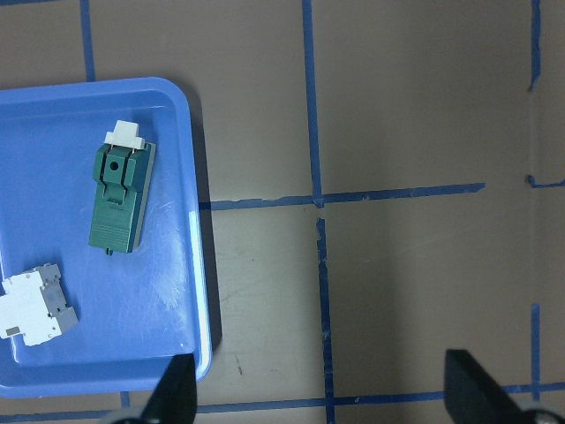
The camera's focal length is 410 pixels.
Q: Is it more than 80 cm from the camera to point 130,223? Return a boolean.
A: false
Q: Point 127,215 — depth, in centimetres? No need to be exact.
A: 43
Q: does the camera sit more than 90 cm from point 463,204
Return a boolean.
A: false
